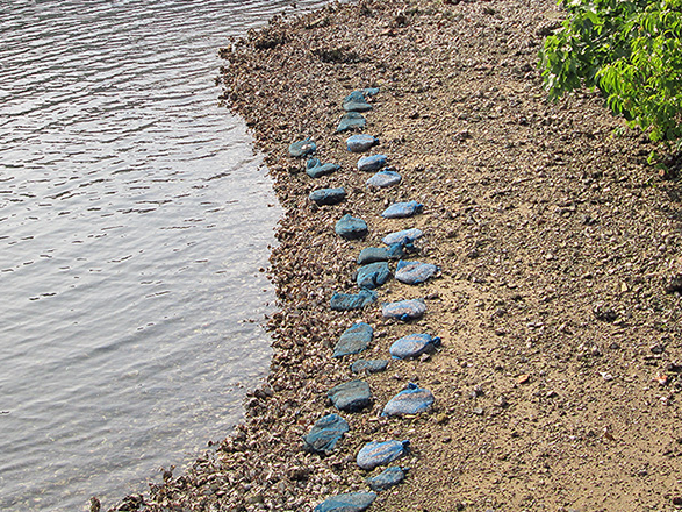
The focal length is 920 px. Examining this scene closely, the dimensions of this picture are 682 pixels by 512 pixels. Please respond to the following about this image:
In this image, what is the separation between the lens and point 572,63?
12.1m

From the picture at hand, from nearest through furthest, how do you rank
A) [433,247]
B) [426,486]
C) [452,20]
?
[426,486] → [433,247] → [452,20]

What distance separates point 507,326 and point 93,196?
9281mm

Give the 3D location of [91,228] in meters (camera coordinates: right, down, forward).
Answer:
(-4.23, -0.46, 15.61)

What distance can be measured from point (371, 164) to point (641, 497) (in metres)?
9.03

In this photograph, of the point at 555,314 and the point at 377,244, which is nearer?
the point at 555,314

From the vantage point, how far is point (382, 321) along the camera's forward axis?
1129 centimetres

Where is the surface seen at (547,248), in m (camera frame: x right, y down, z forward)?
(2.60, -0.10, 11.64)

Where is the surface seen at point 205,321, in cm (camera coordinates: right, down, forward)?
(-186, 90, 1264)

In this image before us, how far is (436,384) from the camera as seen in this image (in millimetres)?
9822

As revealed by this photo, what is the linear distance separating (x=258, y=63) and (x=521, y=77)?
26.0 ft

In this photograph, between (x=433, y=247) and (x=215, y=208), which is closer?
(x=433, y=247)

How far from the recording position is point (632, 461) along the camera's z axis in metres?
8.05

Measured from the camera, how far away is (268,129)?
62.6 feet

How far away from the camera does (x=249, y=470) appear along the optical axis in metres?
9.31

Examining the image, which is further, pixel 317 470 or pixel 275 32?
pixel 275 32

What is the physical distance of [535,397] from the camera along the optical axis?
30.2ft

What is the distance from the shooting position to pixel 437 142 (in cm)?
1582

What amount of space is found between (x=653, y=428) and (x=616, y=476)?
715mm

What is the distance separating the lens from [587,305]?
10.3 m

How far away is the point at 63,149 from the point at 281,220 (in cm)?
642

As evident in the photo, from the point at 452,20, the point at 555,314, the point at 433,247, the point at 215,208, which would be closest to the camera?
the point at 555,314

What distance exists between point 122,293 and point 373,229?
3.80 metres
